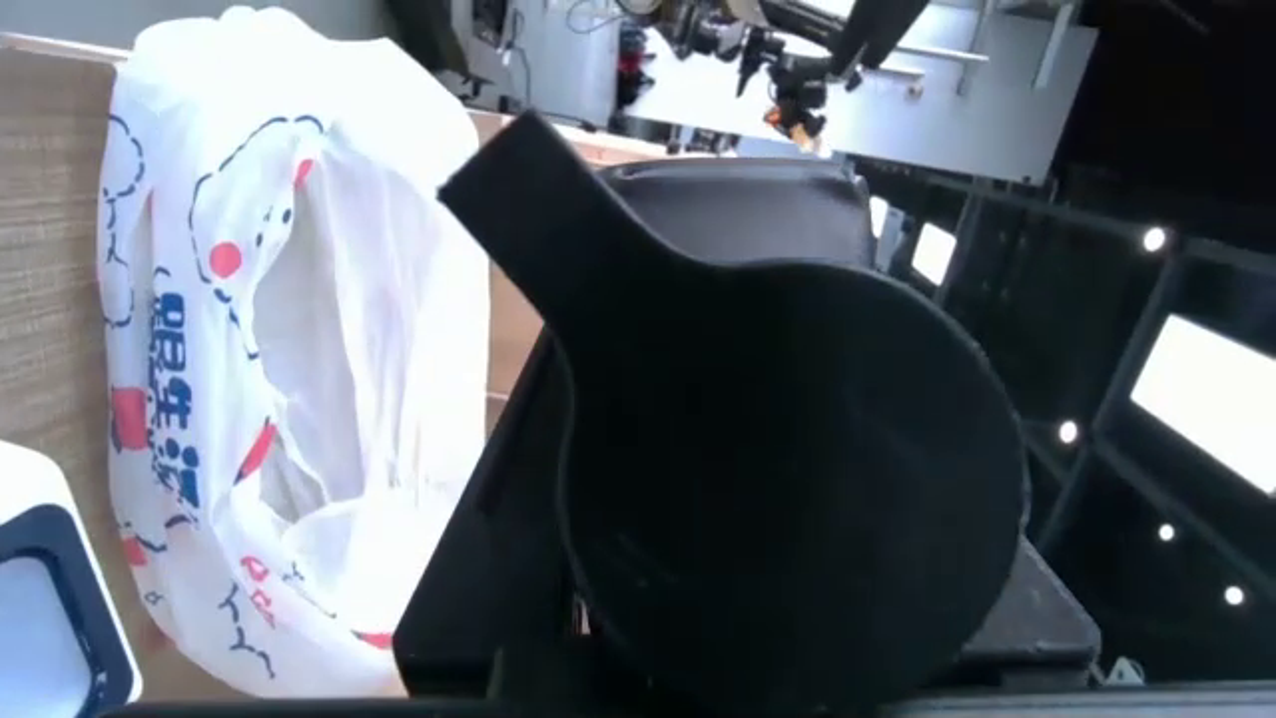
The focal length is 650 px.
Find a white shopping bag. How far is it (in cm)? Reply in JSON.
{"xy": [300, 342], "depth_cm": 39.5}
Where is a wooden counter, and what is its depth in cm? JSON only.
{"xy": [48, 180], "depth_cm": 22.3}
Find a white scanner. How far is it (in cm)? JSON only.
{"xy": [48, 597], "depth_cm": 19.3}
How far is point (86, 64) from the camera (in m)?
0.229
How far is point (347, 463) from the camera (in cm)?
43.9
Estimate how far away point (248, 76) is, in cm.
25.5
